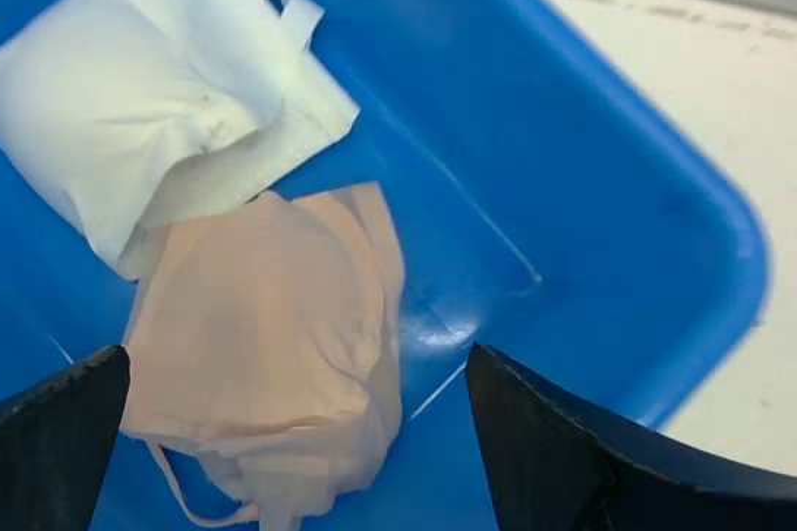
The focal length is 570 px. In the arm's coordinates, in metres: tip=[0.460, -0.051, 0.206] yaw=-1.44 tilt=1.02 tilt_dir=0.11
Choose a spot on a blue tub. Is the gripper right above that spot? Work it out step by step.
Blue tub: pixel (573, 239)
Where the gripper would land: (309, 355)
Error right in the picture ~ 0.134 m
Error up in the picture ~ 0.058 m
Picture right, in the arm's axes = (cos(yaw), sin(yaw)) = (cos(-1.44), sin(-1.44)) = (0.130, -0.991)
Picture up, in the arm's axes = (-sin(yaw), cos(yaw)) = (0.991, 0.130)
Move = error right * picture right + error up * picture up = 0.134 * (0.130, -0.991) + 0.058 * (0.991, 0.130) = (0.075, -0.125) m
Goal = tip + move = (0.460, -0.051) + (0.075, -0.125) = (0.535, -0.176) m
Length of the move = sqrt(0.075**2 + (-0.125)**2) = 0.146 m
Lined up (within 0.02 m)? 0.146 >= 0.02, so no
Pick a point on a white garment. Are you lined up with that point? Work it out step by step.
White garment: pixel (160, 96)
Where the gripper would land: (309, 355)
Error right in the picture ~ -0.077 m
Error up in the picture ~ 0.128 m
Picture right, in the arm's axes = (cos(yaw), sin(yaw)) = (cos(-1.44), sin(-1.44)) = (0.130, -0.991)
Picture up, in the arm's axes = (-sin(yaw), cos(yaw)) = (0.991, 0.130)
Move = error right * picture right + error up * picture up = -0.077 * (0.130, -0.991) + 0.128 * (0.991, 0.130) = (0.117, 0.093) m
Goal = tip + move = (0.460, -0.051) + (0.117, 0.093) = (0.577, 0.042) m
Length of the move = sqrt(0.117**2 + 0.093**2) = 0.149 m
Lined up (within 0.02 m)? 0.149 >= 0.02, so no
